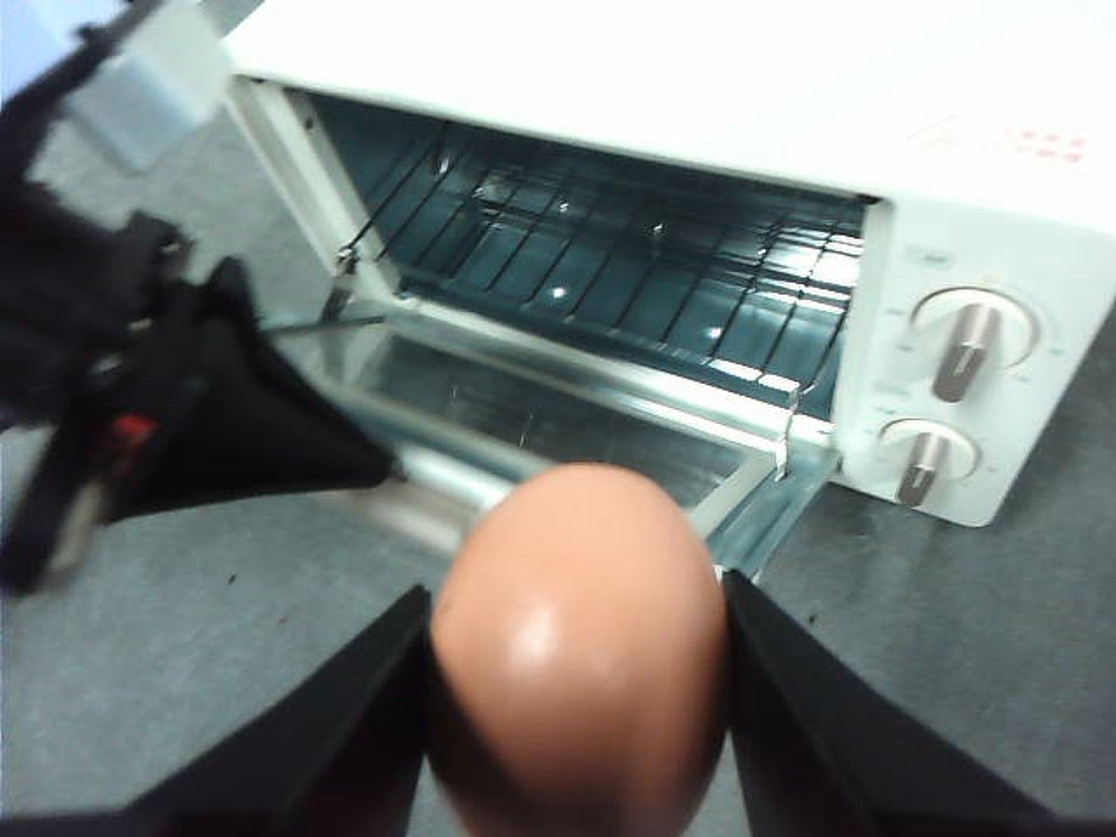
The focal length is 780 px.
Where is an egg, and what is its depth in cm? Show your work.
Position in the image: (579, 635)
Opposite edges: (433, 650), (726, 650)
Span in the image = 726 − 433 = 293 px
True span ≈ 3.8 cm
Depth = focal length × true span ÷ span in the image = 780 × 3.8 ÷ 293 = 10.1 cm
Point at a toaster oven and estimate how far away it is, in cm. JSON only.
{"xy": [754, 253], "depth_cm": 45.7}
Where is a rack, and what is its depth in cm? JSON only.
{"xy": [707, 278], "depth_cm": 45.5}
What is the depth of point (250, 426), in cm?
23.2
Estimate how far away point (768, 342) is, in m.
0.430
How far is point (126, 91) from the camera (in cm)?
19.3
